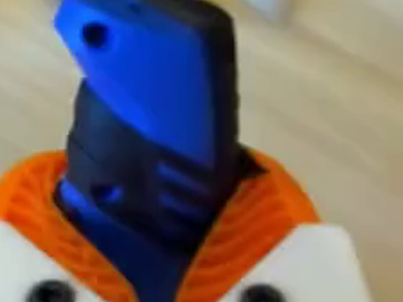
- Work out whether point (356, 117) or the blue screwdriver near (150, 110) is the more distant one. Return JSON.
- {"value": "point (356, 117)"}
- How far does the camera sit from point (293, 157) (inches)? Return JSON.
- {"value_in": 17.3}
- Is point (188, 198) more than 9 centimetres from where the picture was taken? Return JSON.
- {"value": true}
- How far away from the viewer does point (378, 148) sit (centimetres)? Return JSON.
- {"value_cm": 44.9}
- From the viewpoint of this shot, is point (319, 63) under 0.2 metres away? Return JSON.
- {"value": false}
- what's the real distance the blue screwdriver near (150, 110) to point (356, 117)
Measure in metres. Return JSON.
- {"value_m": 0.329}
